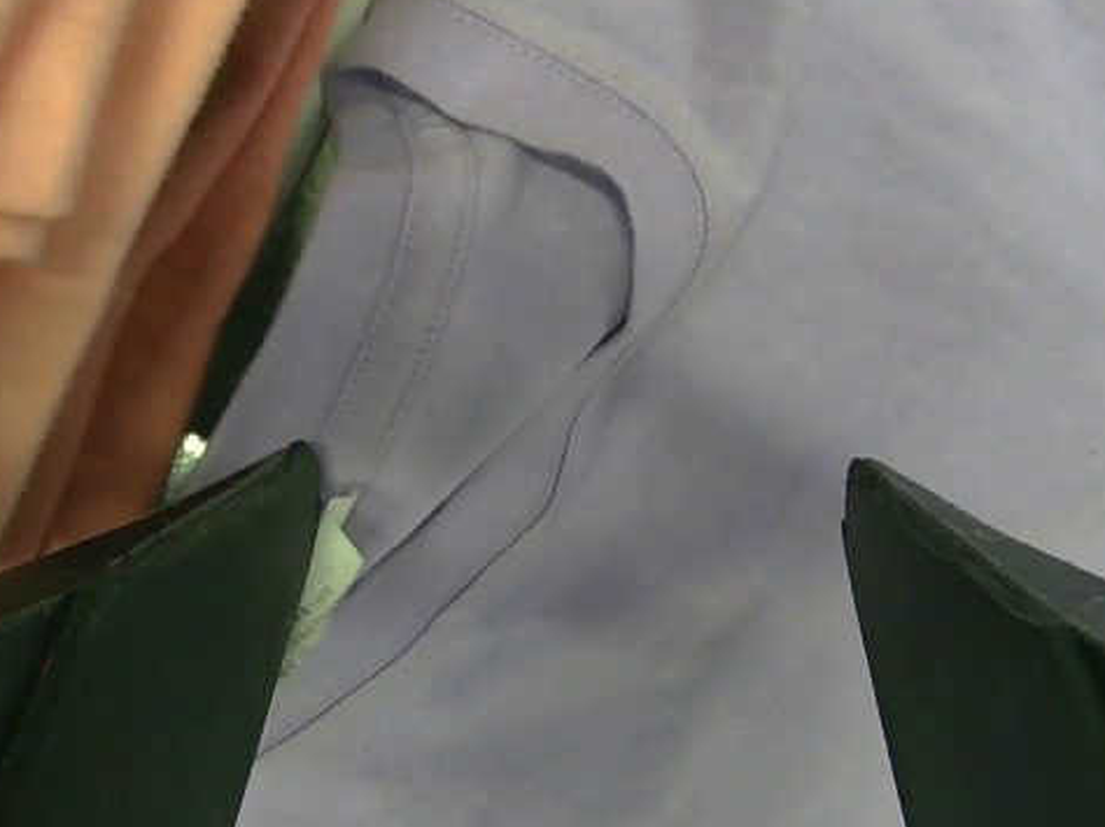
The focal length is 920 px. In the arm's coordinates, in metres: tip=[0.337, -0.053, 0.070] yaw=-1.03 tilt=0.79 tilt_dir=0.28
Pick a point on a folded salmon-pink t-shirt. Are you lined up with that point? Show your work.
Folded salmon-pink t-shirt: pixel (12, 36)
Where the gripper would land if it went straight down: (528, 418)
Gap right in the image ≈ -0.063 m
Gap up in the image ≈ 0.056 m
Image right, in the arm's axes = (cos(yaw), sin(yaw)) = (cos(-1.03), sin(-1.03)) = (0.515, -0.857)
Image up, in the arm's axes = (-sin(yaw), cos(yaw)) = (0.857, 0.515)
Move = gap right × image right + gap up × image up = -0.063 × (0.515, -0.857) + 0.056 × (0.857, 0.515) = (0.016, 0.083) m
Goal = tip + move = (0.337, -0.053) + (0.016, 0.083) = (0.353, 0.030) m
Length of the move = √(0.016² + 0.083²) = 0.085 m
Lined up (within 0.02 m)? 0.085 ≥ 0.02, so no
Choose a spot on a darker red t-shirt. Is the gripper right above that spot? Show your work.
Darker red t-shirt: pixel (222, 243)
Where the gripper would land if it went straight down: (528, 418)
Gap right in the image ≈ -0.057 m
Gap up in the image ≈ 0.038 m
Image right, in the arm's axes = (cos(yaw), sin(yaw)) = (cos(-1.03), sin(-1.03)) = (0.515, -0.857)
Image up, in the arm's axes = (-sin(yaw), cos(yaw)) = (0.857, 0.515)
Move = gap right × image right + gap up × image up = -0.057 × (0.515, -0.857) + 0.038 × (0.857, 0.515) = (0.003, 0.068) m
Goal = tip + move = (0.337, -0.053) + (0.003, 0.068) = (0.340, 0.015) m
Length of the move = √(0.003² + 0.068²) = 0.068 m
Lined up (within 0.02 m)? 0.068 ≥ 0.02, so no
